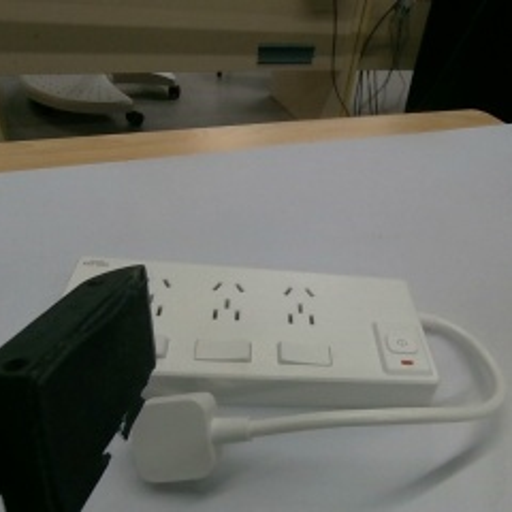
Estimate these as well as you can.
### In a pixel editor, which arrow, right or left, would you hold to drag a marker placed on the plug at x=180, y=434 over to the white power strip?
right

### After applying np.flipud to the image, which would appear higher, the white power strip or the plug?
the plug

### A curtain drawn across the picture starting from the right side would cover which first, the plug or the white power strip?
the white power strip

